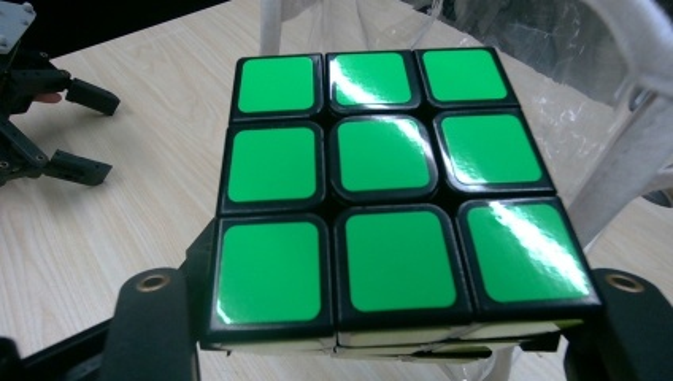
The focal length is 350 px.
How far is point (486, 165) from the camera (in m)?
0.071
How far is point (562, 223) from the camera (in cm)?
6.4
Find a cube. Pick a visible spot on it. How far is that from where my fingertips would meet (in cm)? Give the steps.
Where the fingertips would meet: at (363, 210), depth ≈ 11.2 cm
Cube: at (381, 157), depth ≈ 7.3 cm
Ahead = object depth - fingertip depth = 7.3 - 11.2 = -3.9 cm
Right of the fingertips ≈ 0.1 cm
Down from the fingertips ≈ -1.3 cm
Straight-line distance = sqrt(ahead^2 + right^2 + down^2) = sqrt((-3.9)^2 + 0.1^2 + (-1.3)^2) = 4.1 cm
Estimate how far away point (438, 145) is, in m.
0.074
